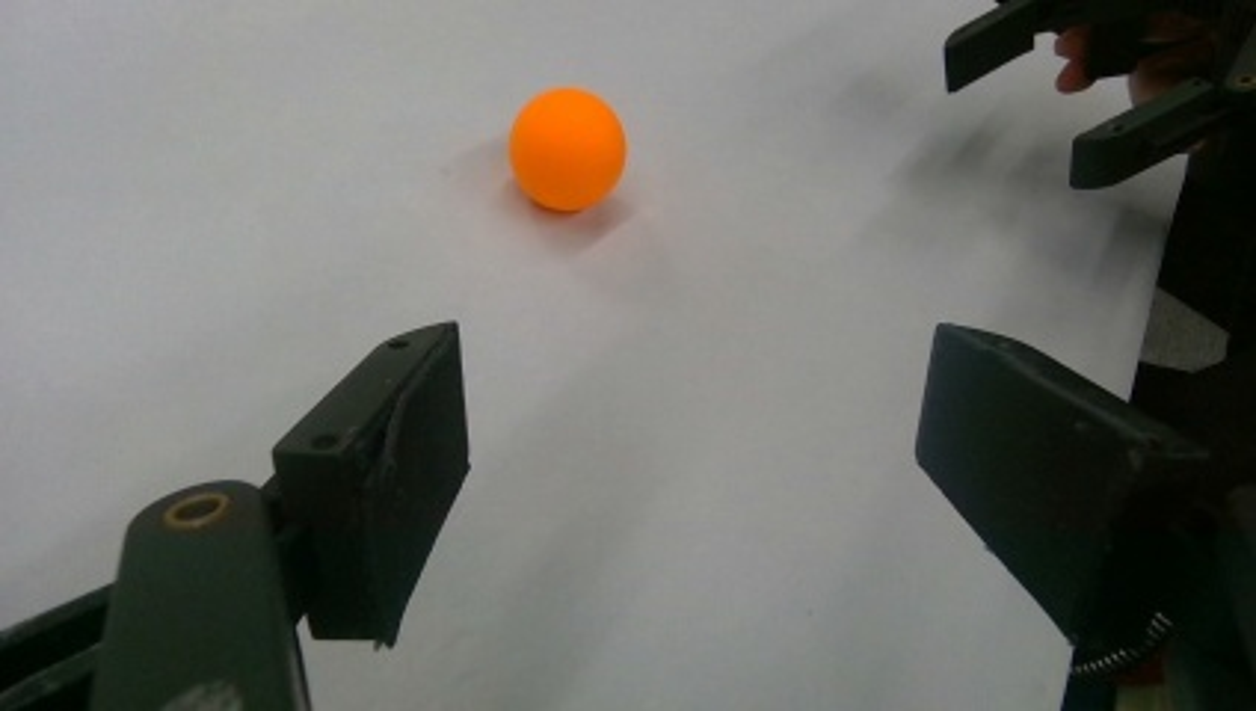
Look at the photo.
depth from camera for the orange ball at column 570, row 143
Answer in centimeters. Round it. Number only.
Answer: 21
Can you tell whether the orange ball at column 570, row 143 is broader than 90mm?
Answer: No
